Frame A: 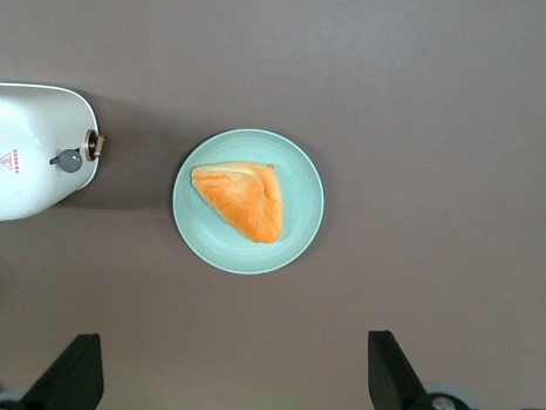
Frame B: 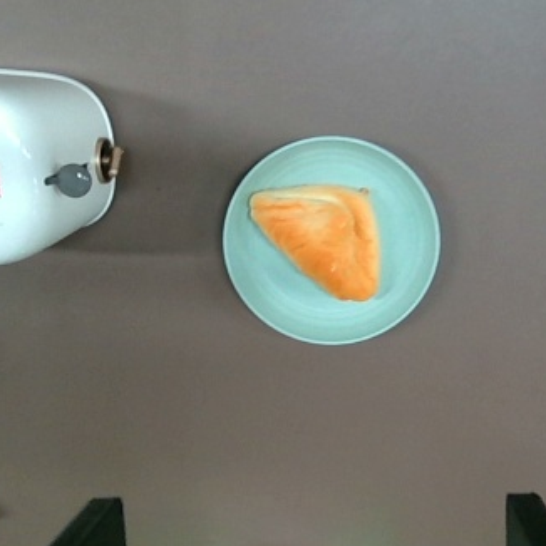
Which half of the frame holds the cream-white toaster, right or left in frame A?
left

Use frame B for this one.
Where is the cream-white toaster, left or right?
left

